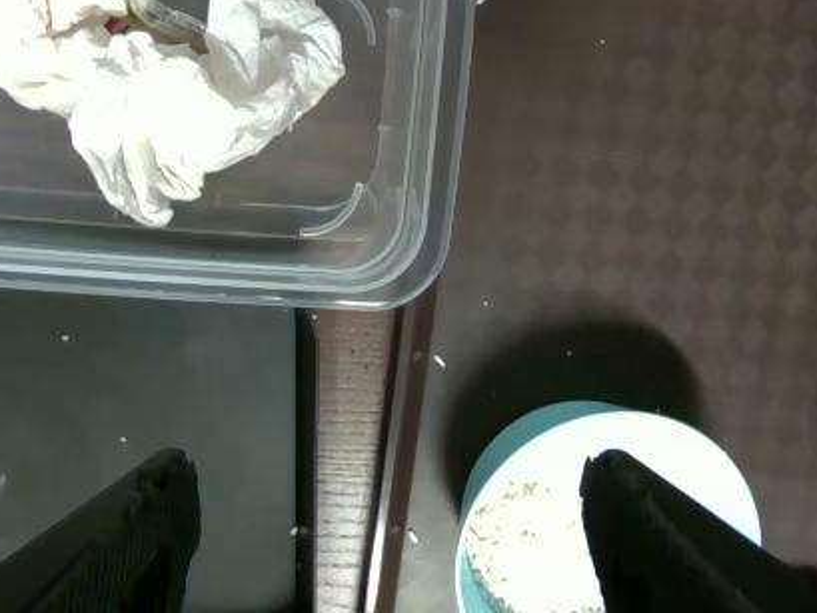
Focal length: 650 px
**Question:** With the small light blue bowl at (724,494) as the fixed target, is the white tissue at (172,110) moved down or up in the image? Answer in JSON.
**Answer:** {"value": "down"}

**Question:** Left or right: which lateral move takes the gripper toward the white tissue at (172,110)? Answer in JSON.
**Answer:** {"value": "left"}

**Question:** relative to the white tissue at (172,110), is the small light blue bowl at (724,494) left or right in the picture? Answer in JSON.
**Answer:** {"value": "right"}

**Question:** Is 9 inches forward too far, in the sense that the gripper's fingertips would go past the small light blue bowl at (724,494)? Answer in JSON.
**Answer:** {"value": true}

